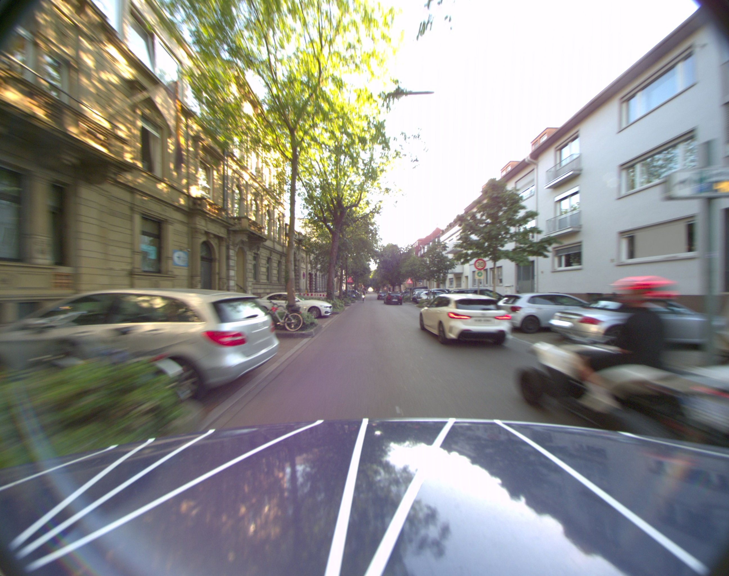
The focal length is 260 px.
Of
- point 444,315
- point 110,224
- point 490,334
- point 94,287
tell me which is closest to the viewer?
point 490,334

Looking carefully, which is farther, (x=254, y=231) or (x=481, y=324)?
(x=254, y=231)

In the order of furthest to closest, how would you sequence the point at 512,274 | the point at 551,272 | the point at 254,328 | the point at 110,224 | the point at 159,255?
the point at 512,274 > the point at 551,272 > the point at 159,255 > the point at 110,224 > the point at 254,328

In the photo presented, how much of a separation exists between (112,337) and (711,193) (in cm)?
966

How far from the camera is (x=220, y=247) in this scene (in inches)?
559

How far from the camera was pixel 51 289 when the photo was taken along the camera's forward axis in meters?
6.83

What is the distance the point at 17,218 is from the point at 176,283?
196 inches

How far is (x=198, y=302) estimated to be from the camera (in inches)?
154

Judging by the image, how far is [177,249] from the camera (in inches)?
449

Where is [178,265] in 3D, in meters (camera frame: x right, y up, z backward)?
(-8.34, 1.14, -11.39)

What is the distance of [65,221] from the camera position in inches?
282

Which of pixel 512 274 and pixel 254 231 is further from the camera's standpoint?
pixel 512 274

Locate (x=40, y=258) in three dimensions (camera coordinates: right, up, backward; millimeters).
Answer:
(-8272, 837, -6517)

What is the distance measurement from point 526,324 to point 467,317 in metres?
4.03

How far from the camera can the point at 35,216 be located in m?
6.46

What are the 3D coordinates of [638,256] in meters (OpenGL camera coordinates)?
(11.73, 1.49, -11.02)

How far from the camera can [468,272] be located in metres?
29.9

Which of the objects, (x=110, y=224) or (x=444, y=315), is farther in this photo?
(x=110, y=224)

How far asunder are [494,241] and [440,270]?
11.5m

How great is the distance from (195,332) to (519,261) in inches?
451

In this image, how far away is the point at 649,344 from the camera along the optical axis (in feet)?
7.12

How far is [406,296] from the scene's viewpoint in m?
34.7

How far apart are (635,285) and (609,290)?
4.01 ft
